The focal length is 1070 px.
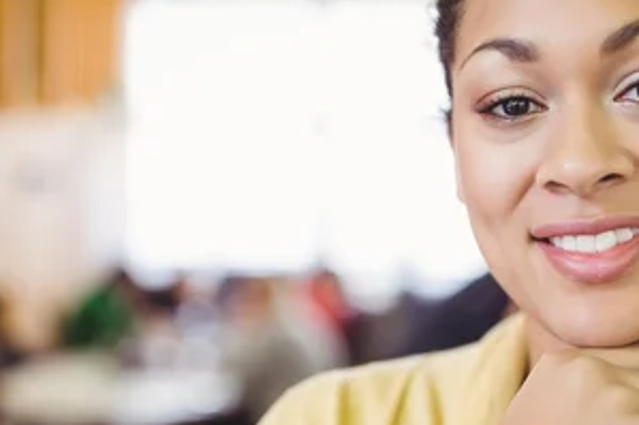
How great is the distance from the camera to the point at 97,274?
429 centimetres

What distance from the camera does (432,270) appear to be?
30.1 inches

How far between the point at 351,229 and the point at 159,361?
296 centimetres

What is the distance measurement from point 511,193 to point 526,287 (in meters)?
0.06

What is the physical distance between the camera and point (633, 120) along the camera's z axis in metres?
0.59

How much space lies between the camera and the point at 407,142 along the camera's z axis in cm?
74

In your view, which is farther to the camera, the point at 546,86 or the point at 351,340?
the point at 351,340

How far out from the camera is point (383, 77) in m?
0.75

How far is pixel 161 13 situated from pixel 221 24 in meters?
0.11

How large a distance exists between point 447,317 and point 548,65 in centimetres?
29

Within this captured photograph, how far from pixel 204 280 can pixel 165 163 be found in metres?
0.23

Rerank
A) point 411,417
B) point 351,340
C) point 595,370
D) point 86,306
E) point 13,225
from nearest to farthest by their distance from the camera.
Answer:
point 595,370, point 411,417, point 351,340, point 86,306, point 13,225

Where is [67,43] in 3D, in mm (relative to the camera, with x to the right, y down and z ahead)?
(-1335, -895, 5920)

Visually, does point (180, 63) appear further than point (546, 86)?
Yes

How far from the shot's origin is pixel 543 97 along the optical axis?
60 centimetres

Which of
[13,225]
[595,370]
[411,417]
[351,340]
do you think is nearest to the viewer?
[595,370]

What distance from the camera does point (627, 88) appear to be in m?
0.58

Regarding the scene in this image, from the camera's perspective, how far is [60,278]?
5629 millimetres

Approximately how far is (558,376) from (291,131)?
499 mm

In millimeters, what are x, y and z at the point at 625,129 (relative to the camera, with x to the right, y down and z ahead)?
(170, -47, 584)

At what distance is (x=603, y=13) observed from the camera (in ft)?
1.93

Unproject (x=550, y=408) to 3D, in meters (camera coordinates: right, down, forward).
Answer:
(0.13, 0.11, 0.57)
